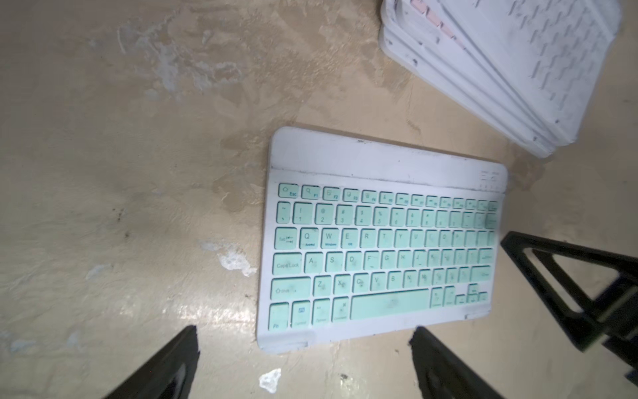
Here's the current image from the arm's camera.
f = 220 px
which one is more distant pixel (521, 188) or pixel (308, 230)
Pixel (521, 188)
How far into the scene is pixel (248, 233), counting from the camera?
14.8 cm
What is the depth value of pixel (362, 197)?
17.3 cm
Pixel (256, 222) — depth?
14.9 cm
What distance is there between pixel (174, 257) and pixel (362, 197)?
13.2 cm
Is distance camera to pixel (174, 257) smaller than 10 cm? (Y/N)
N
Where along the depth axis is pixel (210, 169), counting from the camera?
13.6 cm
